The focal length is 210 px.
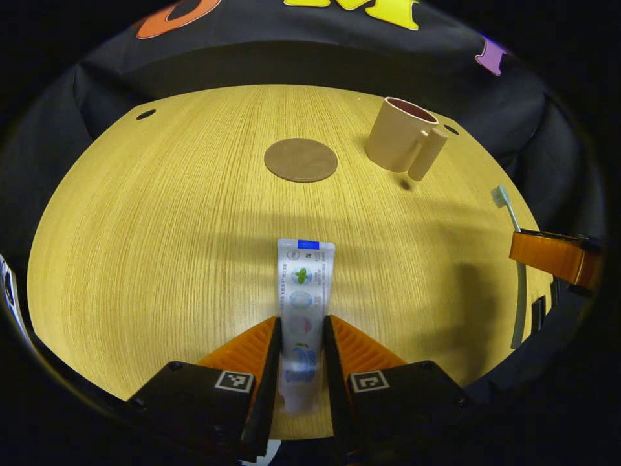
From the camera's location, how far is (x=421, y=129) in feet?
0.773

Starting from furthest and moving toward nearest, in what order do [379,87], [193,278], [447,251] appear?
1. [379,87]
2. [447,251]
3. [193,278]

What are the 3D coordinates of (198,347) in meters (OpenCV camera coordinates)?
(-0.109, 0.126, 0.152)

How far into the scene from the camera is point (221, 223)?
0.221m

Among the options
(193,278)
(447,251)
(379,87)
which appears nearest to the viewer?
(193,278)

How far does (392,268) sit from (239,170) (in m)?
0.246

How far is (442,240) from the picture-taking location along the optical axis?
254 mm

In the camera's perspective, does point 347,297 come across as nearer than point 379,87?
Yes

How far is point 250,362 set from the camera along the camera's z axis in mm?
86

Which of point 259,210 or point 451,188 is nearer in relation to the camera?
point 259,210

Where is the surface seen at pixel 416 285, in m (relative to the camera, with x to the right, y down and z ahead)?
(0.126, 0.070, 0.214)

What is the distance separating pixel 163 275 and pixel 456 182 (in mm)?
509

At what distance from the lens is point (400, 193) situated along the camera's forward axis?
285 millimetres

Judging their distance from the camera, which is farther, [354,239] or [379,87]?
[379,87]

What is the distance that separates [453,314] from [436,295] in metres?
0.043

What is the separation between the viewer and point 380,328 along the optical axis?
7.32 inches

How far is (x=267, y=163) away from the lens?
0.277 m

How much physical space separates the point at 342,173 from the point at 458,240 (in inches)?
8.39

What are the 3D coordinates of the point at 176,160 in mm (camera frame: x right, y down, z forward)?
(-217, -136, 268)

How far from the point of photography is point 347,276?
210mm

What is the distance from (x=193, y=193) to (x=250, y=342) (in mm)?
222

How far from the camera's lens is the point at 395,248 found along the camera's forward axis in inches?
9.22

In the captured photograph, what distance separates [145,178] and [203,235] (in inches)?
7.09
